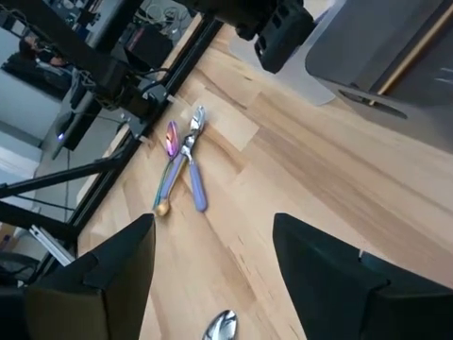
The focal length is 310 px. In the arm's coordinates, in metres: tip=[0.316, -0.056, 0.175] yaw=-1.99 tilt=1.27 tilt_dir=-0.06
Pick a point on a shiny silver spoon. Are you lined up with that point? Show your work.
Shiny silver spoon: at (226, 316)
Spot straight below the gripper: (419, 329)
Offset right in the picture: about -0.162 m
Offset up in the picture: about 0.044 m
Picture right, in the arm's axes = (cos(yaw), sin(yaw)) = (cos(-1.99), sin(-1.99)) = (-0.407, -0.913)
Picture up, in the arm's axes = (-sin(yaw), cos(yaw)) = (0.913, -0.407)
Move = offset right * picture right + offset up * picture up = -0.162 * (-0.407, -0.913) + 0.044 * (0.913, -0.407) = (0.106, 0.130) m
Target = tip + move = (0.316, -0.056) + (0.106, 0.130) = (0.422, 0.074) m
Distance to move = sqrt(0.106^2 + 0.130^2) = 0.168 m
Lined up (within 0.02 m)? 0.168 >= 0.02, so no
